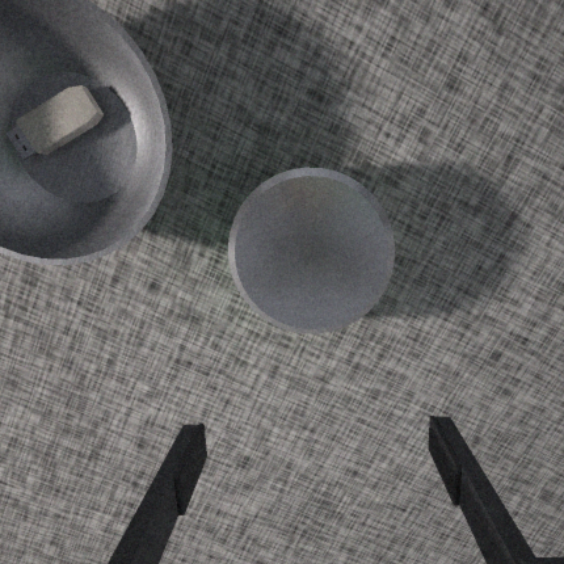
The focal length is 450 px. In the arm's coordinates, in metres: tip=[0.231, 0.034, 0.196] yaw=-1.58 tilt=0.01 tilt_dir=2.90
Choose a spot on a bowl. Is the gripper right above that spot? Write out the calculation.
Bowl: at (7, 79)
Where the gripper would land: (315, 329)
Offset right in the picture ~ -0.149 m
Offset up in the picture ~ 0.127 m
Picture right, in the arm's axes = (cos(yaw), sin(yaw)) = (cos(-1.58), sin(-1.58)) = (-0.009, -1.000)
Picture up, in the arm's axes = (-sin(yaw), cos(yaw)) = (1.000, -0.009)
Move = offset right * picture right + offset up * picture up = -0.149 * (-0.009, -1.000) + 0.127 * (1.000, -0.009) = (0.128, 0.148) m
Goal = tip + move = (0.231, 0.034) + (0.128, 0.148) = (0.359, 0.182) m
Length of the move = sqrt(0.128**2 + 0.148**2) = 0.196 m
Lined up (within 0.02 m)? 0.196 >= 0.02, so no
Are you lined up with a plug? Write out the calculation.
Plug: at (55, 122)
Where the gripper would land: (315, 329)
Offset right in the picture ~ -0.127 m
Offset up in the picture ~ 0.106 m
Picture right, in the arm's axes = (cos(yaw), sin(yaw)) = (cos(-1.58), sin(-1.58)) = (-0.009, -1.000)
Picture up, in the arm's axes = (-sin(yaw), cos(yaw)) = (1.000, -0.009)
Move = offset right * picture right + offset up * picture up = -0.127 * (-0.009, -1.000) + 0.106 * (1.000, -0.009) = (0.107, 0.126) m
Goal = tip + move = (0.231, 0.034) + (0.107, 0.126) = (0.338, 0.160) m
Length of the move = sqrt(0.107**2 + 0.126**2) = 0.165 m
Lined up (within 0.02 m)? 0.165 >= 0.02, so no
